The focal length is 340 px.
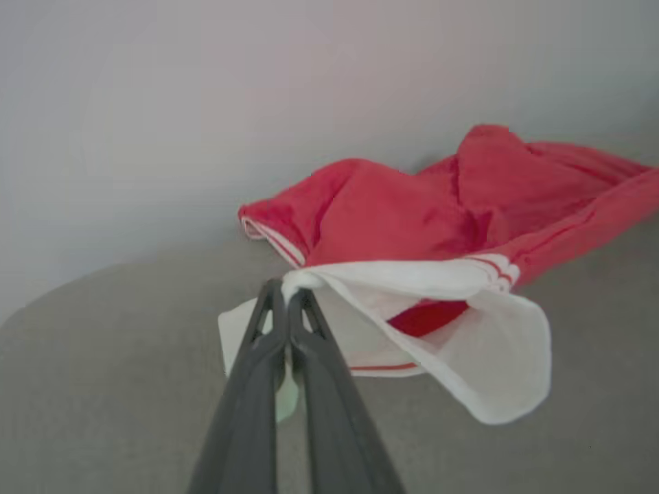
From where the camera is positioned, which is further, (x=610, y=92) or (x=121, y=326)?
(x=610, y=92)

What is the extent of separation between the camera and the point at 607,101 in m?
0.51

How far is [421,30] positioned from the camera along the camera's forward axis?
1.147 ft

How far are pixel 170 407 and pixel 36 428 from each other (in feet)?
0.38

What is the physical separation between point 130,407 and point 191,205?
264 mm

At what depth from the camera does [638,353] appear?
0.934ft

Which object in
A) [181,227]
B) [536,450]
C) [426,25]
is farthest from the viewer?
[181,227]

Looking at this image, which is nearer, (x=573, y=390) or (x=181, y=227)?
(x=573, y=390)

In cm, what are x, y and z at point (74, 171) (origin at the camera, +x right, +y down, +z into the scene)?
(-29.3, -8.7, 34.9)

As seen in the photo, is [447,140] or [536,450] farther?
[447,140]

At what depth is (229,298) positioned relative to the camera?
0.31 metres

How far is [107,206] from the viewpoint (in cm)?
39.7

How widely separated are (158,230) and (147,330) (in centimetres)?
20.4

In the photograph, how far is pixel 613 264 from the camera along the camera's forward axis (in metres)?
0.34

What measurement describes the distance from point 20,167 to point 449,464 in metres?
0.49

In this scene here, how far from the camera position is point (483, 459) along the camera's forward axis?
238mm

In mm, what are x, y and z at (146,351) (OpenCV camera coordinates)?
(-159, 92, 278)

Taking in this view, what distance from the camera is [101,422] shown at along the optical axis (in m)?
0.24

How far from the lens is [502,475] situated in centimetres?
23.3

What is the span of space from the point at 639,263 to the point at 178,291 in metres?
0.44

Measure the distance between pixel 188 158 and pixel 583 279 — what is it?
1.380ft

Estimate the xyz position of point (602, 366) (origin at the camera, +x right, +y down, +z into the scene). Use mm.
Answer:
(208, 91, 278)

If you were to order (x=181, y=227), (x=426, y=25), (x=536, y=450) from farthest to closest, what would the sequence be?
(x=181, y=227)
(x=426, y=25)
(x=536, y=450)
